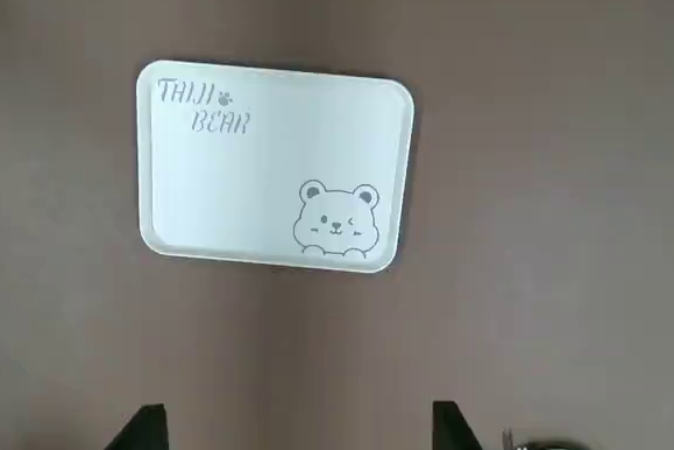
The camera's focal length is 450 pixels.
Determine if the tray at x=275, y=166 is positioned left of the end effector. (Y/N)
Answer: Y
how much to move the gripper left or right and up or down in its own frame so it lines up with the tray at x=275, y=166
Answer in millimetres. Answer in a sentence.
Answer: To line the gripper up with the tray at x=275, y=166 in its own frame, it should move 55 millimeters left and 105 millimeters up.
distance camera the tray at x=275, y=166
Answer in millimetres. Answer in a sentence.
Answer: The camera is 526 millimeters from the tray at x=275, y=166.
